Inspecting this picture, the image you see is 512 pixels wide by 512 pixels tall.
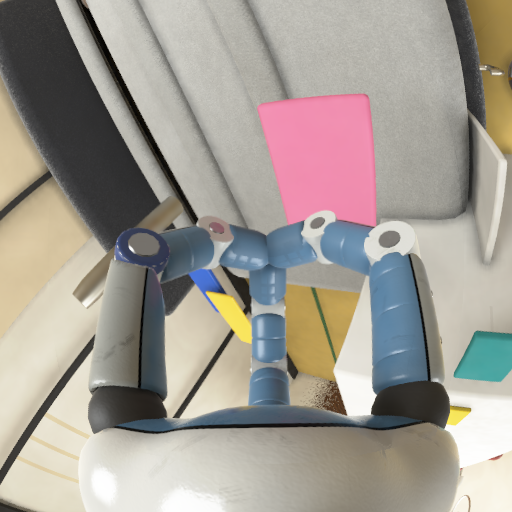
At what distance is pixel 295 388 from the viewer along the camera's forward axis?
298.4 centimetres

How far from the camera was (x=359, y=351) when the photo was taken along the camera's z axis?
0.40 meters

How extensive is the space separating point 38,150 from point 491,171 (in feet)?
4.72

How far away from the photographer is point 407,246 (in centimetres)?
6.9

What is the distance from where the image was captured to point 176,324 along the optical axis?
5.366ft

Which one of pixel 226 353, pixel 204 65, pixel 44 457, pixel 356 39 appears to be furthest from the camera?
pixel 226 353

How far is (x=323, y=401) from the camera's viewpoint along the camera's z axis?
2.72 m

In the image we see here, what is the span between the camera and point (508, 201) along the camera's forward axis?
0.48 meters

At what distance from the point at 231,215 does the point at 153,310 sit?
83.6 cm

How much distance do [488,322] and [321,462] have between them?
501 millimetres

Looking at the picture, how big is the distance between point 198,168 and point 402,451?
0.85 metres

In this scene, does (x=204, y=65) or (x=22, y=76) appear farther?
(x=22, y=76)

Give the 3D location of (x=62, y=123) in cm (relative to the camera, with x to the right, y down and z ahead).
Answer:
(-81.3, -55.7, 80.9)

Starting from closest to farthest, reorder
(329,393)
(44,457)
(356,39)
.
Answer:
(356,39), (44,457), (329,393)

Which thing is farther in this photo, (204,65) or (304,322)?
(304,322)

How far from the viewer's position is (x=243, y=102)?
1.954 ft

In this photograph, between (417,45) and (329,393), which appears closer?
(417,45)

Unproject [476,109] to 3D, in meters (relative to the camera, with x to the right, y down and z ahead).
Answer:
(0.615, -0.409, 0.477)

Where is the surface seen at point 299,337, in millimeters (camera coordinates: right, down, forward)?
(415, 778, 2430)

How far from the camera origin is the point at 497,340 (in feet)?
0.55

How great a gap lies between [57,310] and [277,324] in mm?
1334

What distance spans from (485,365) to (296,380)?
322.6cm

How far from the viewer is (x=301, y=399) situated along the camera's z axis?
284.0 cm
